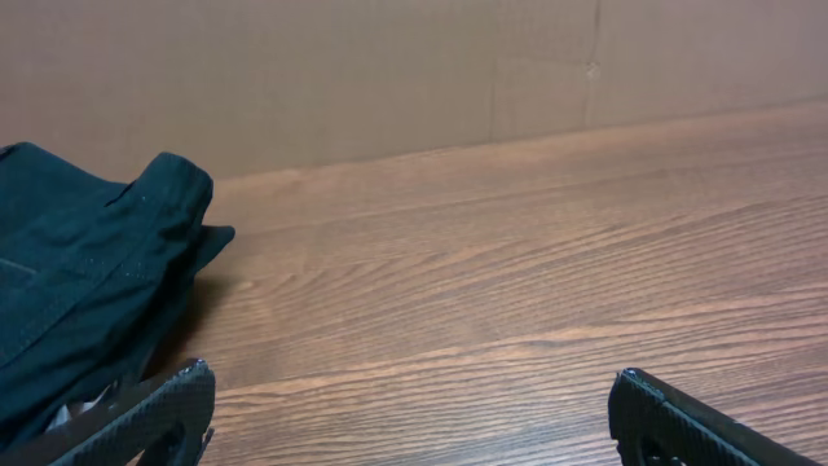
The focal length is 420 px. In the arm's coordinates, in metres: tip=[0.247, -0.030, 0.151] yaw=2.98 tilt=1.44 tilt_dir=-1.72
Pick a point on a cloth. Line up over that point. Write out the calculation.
Cloth: pixel (108, 244)
Where the gripper would land: below the image
Gap right in the image: about -0.196 m
Gap up in the image: about 0.151 m
Image right, in the arm's axes = (cos(yaw), sin(yaw)) = (cos(2.98), sin(2.98)) = (-0.987, 0.161)
Image up, in the arm's axes = (-sin(yaw), cos(yaw)) = (-0.161, -0.987)
Move = gap right * image right + gap up * image up = -0.196 * (-0.987, 0.161) + 0.151 * (-0.161, -0.987) = (0.169, -0.181) m
Goal = tip + move = (0.247, -0.030) + (0.169, -0.181) = (0.416, -0.211) m
Length of the move = sqrt(0.169^2 + (-0.181)^2) = 0.248 m
Lined up before the move (within 0.02 m)? 0.248 >= 0.02, so no
